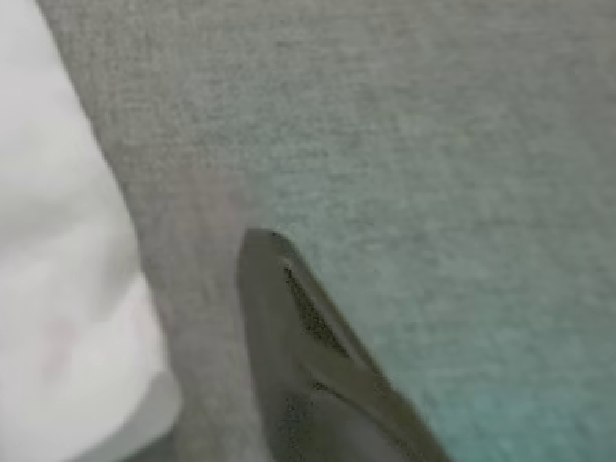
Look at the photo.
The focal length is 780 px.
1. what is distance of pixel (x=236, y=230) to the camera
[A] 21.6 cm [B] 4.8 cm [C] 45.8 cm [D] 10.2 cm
[D] 10.2 cm
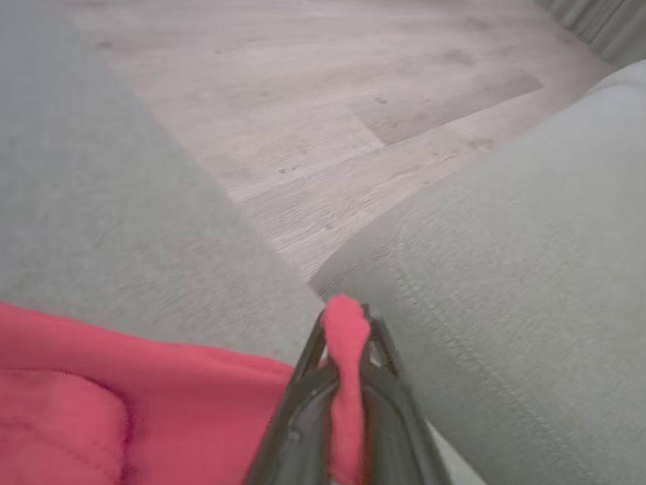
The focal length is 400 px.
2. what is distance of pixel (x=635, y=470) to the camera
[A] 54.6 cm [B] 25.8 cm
[B] 25.8 cm
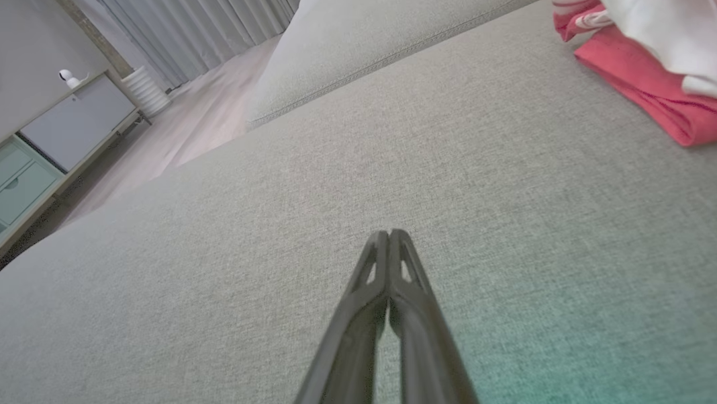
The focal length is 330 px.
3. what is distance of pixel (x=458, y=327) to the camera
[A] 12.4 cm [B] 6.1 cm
[A] 12.4 cm
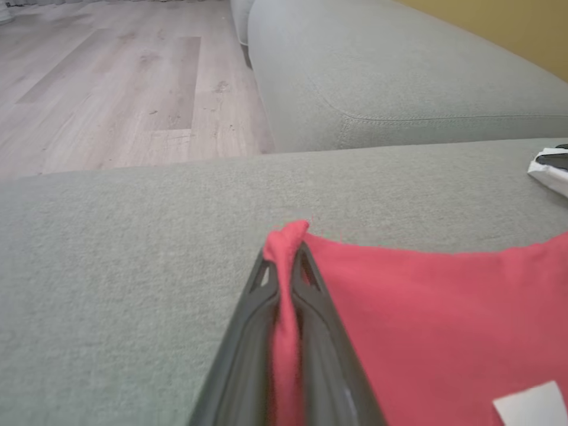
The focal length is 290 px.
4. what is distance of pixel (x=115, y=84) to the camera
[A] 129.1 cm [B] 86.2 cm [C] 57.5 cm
[A] 129.1 cm
